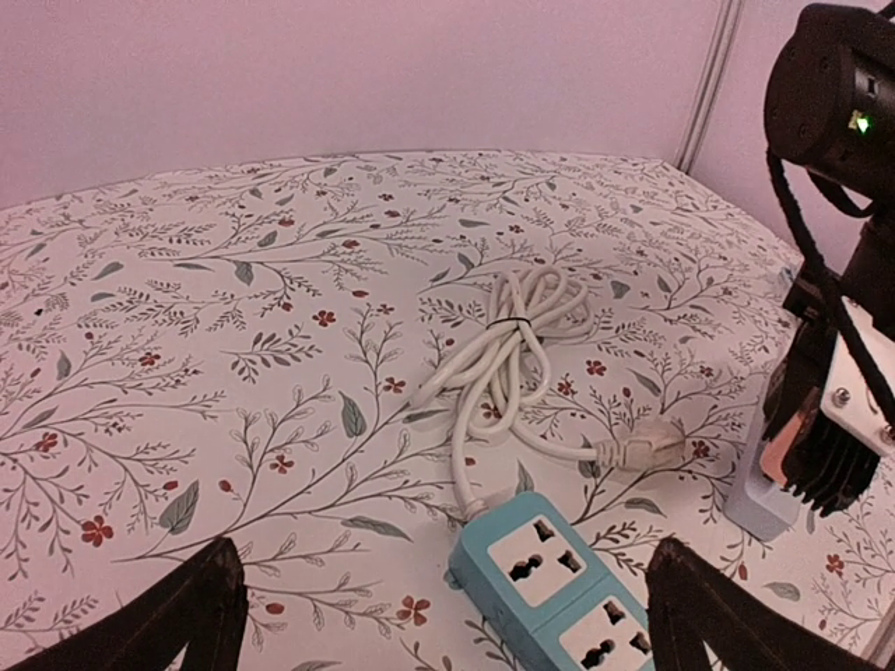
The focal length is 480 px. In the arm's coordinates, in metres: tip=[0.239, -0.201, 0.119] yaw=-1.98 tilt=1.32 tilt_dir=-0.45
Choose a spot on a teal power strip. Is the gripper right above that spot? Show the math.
Teal power strip: at (551, 600)
Going straight down, the gripper lands at: (401, 664)
Offset right in the image ≈ 0.058 m
Offset up in the image ≈ 0.022 m
Image right, in the arm's axes = (cos(yaw), sin(yaw)) = (cos(-1.98), sin(-1.98)) = (-0.398, -0.917)
Image up, in the arm's axes = (-sin(yaw), cos(yaw)) = (0.917, -0.398)
Move = offset right × image right + offset up × image up = 0.058 × (-0.398, -0.917) + 0.022 × (0.917, -0.398) = (-0.003, -0.062) m
New position = tip + move = (0.239, -0.201) + (-0.003, -0.062) = (0.236, -0.263) m
Length of the move = √((-0.003)² + (-0.062)²) = 0.062 m
Lined up (within 0.02 m)? 0.062 ≥ 0.02, so no
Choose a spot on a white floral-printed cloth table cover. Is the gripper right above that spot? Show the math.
White floral-printed cloth table cover: at (221, 334)
Going straight down, the gripper lands at: (401, 664)
Offset right in the image ≈ -0.138 m
Offset up in the image ≈ 0.194 m
Image right, in the arm's axes = (cos(yaw), sin(yaw)) = (cos(-1.98), sin(-1.98)) = (-0.398, -0.917)
Image up, in the arm's axes = (-sin(yaw), cos(yaw)) = (0.917, -0.398)
Move = offset right × image right + offset up × image up = -0.138 × (-0.398, -0.917) + 0.194 × (0.917, -0.398) = (0.233, 0.049) m
New position = tip + move = (0.239, -0.201) + (0.233, 0.049) = (0.472, -0.152) m
Length of the move = √(0.233² + 0.049²) = 0.238 m
Lined up (within 0.02 m)? 0.238 ≥ 0.02, so no
